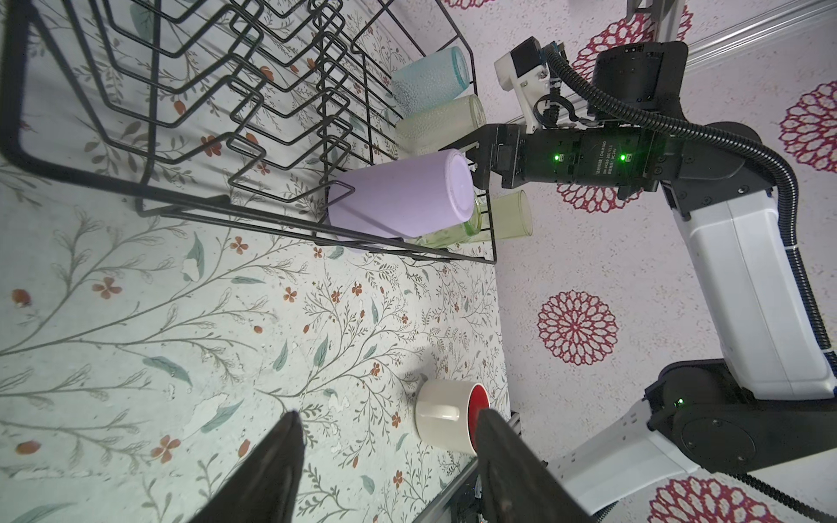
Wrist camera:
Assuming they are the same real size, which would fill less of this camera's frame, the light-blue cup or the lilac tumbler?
The light-blue cup

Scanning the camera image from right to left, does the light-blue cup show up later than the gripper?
No

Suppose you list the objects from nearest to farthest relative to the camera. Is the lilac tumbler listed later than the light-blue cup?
No

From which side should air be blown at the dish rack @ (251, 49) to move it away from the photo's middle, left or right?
Right

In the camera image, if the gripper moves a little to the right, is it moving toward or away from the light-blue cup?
Toward

